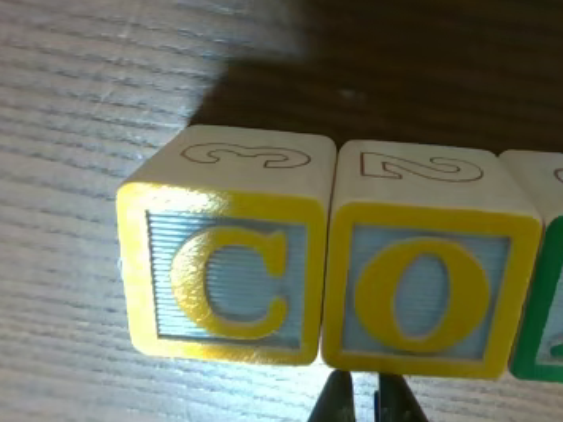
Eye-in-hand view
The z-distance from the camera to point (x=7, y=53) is 100 millimetres.
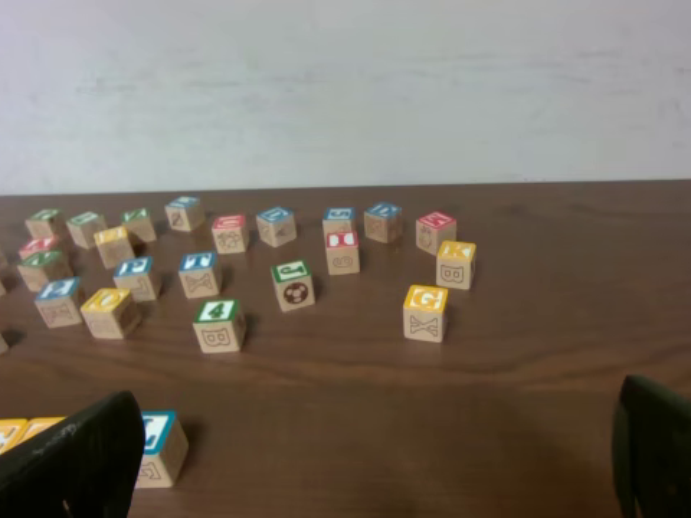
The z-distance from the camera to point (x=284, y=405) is 315 millimetres.
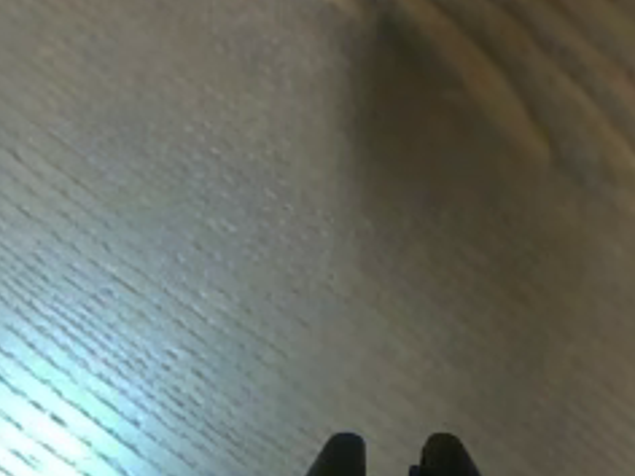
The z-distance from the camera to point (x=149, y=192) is 228 millimetres.
